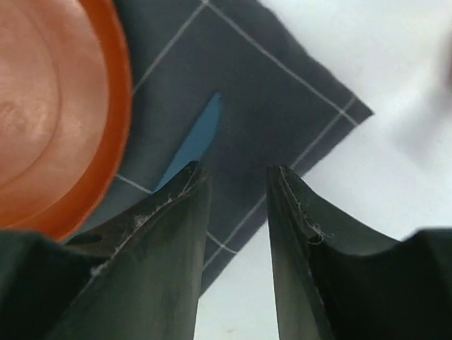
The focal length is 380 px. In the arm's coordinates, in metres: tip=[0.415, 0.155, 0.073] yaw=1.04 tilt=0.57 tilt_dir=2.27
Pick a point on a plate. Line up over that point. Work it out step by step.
Plate: pixel (15, 68)
Going straight down, the gripper lands at: (218, 129)
Gap right in the image ≈ -0.091 m
Gap up in the image ≈ 0.034 m
Image right, in the arm's axes = (cos(yaw), sin(yaw)) = (cos(1.04), sin(1.04)) = (0.506, 0.862)
Image up, in the arm's axes = (-sin(yaw), cos(yaw)) = (-0.862, 0.506)
Move = gap right × image right + gap up × image up = -0.091 × (0.506, 0.862) + 0.034 × (-0.862, 0.506) = (-0.075, -0.061) m
New position = tip + move = (0.415, 0.155) + (-0.075, -0.061) = (0.340, 0.094) m
Length of the move = √((-0.075)² + (-0.061)²) = 0.097 m
Lined up already (within 0.02 m)? 0.097 ≥ 0.02, so no
